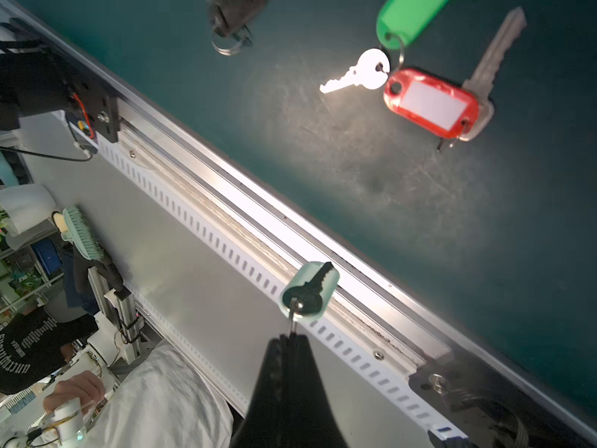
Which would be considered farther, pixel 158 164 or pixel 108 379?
pixel 108 379

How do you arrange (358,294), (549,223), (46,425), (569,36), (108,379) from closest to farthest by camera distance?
(569,36) → (549,223) → (358,294) → (46,425) → (108,379)

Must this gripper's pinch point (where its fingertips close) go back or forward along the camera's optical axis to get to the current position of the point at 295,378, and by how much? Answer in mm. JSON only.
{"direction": "back", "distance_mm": 23}

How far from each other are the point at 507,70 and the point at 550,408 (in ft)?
0.713

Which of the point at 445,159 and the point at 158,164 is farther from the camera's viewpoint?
the point at 158,164

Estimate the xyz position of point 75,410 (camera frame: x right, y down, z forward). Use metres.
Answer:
(-0.511, 0.399, 0.542)

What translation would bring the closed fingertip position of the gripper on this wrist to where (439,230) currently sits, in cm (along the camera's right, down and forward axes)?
(9.6, -4.4, 7.8)

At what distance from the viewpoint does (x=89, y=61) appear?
250 mm

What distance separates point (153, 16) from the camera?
0.193 metres

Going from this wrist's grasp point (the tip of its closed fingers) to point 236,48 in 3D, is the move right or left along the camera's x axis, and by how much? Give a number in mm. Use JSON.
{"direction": "left", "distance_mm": 41}

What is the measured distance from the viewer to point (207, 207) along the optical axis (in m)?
0.272

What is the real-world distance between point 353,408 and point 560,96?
0.336 m

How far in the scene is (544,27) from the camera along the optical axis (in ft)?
0.374

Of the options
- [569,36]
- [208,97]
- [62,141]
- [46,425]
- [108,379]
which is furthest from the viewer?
[108,379]

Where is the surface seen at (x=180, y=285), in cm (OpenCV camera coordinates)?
(-19.8, 9.4, 40.3)

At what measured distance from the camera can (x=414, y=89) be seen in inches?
5.57

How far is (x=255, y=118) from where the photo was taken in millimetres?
196

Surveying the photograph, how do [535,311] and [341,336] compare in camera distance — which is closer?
[535,311]

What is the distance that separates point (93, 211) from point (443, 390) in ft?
1.890

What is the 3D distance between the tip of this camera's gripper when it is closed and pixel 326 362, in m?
0.232

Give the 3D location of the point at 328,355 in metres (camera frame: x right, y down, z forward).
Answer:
(0.033, 0.137, 0.291)

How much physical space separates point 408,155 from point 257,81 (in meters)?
0.115

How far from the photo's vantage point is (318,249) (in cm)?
22.9

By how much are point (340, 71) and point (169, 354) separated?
0.827 m

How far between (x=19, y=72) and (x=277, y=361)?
38.7cm

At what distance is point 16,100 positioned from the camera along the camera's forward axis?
240 millimetres

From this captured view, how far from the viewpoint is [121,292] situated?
0.558 metres
